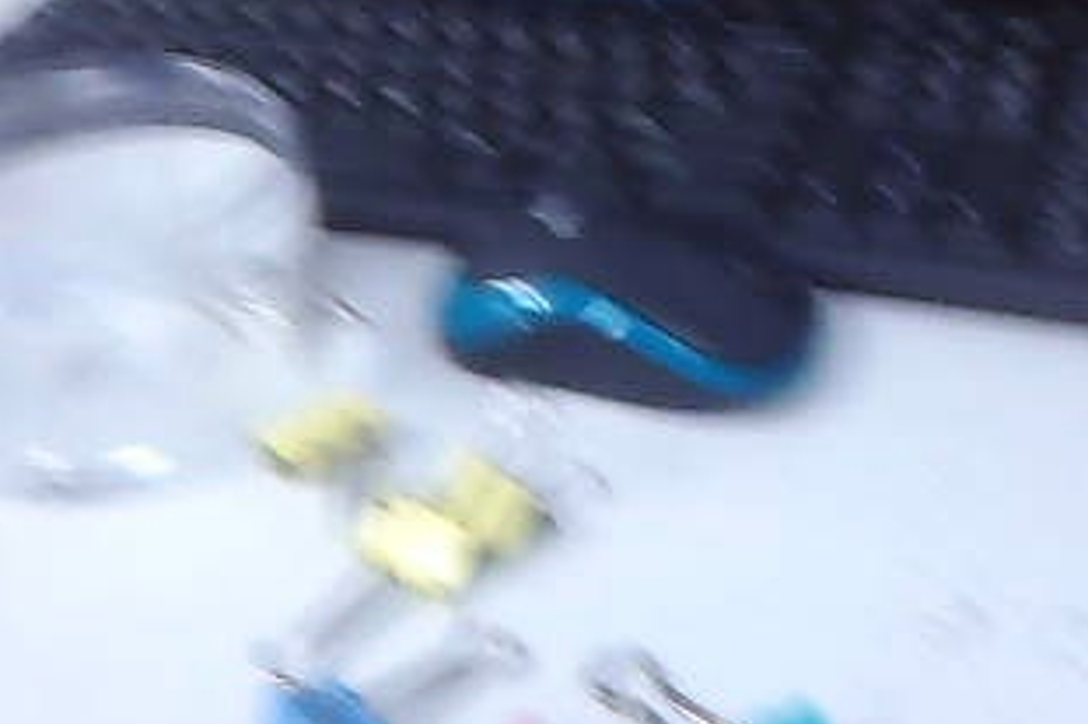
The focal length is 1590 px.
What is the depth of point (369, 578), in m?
0.34
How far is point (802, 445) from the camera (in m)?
0.37
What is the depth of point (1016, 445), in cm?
36.3
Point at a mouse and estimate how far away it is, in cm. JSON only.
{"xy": [575, 295], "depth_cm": 37.4}
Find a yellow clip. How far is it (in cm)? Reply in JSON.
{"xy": [411, 540], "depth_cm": 33.7}
